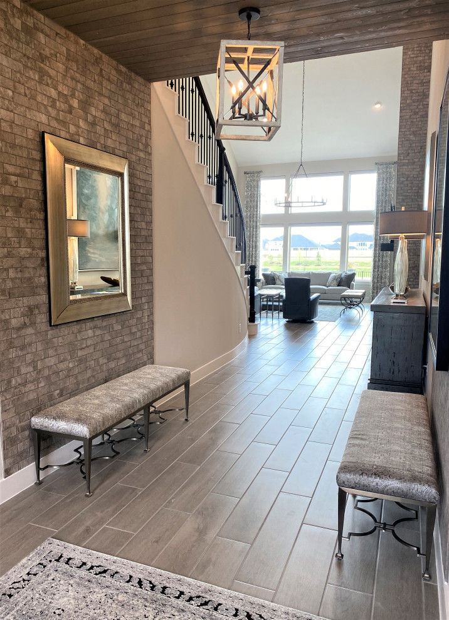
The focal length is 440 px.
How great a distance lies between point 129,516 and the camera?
2.48m

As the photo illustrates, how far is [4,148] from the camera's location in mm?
2518

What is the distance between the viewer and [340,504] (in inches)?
84.1

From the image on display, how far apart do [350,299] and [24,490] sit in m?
9.94

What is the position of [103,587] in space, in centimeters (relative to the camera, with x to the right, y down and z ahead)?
(-53, 122, 195)

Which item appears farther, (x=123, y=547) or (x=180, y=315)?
(x=180, y=315)

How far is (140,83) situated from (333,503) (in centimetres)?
357

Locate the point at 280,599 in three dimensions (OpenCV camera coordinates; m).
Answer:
(0.24, 1.23, 1.89)

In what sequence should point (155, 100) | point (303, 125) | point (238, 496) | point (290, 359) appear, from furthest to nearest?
point (303, 125) > point (290, 359) > point (155, 100) > point (238, 496)

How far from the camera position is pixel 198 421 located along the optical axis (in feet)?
12.8

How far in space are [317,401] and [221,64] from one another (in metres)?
3.31

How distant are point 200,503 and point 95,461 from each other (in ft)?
3.07

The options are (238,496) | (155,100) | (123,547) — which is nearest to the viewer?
(123,547)

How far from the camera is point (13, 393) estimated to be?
8.82 feet

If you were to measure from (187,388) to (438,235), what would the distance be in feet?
7.90

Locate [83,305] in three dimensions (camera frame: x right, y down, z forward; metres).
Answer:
(-1.02, -0.03, 3.21)

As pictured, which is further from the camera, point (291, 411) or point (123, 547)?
point (291, 411)

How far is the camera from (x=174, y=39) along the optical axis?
3.02 m

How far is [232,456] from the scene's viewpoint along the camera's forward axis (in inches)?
128

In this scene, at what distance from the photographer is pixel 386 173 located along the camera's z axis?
12.3m

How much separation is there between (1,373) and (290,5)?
2.71 meters

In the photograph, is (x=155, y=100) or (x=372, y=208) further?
(x=372, y=208)

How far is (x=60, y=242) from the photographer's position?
9.64 ft
